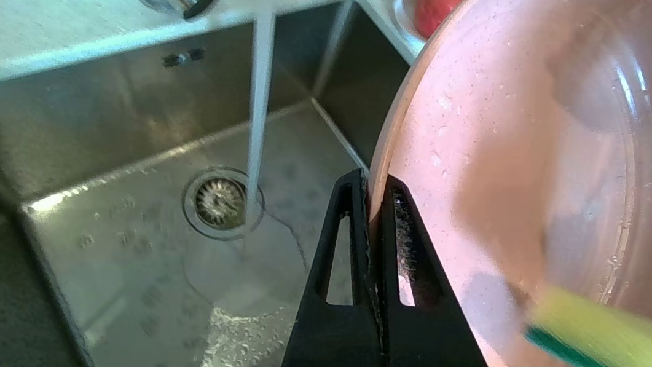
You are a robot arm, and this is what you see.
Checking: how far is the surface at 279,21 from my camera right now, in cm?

Approximately 51.3 cm

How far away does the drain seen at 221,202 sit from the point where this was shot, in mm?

Approximately 561 mm

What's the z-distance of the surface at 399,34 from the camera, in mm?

Approximately 512 mm

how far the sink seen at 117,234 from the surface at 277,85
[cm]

Approximately 30.3 cm

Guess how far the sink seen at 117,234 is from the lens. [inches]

Approximately 19.7 in

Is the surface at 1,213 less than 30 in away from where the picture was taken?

Yes

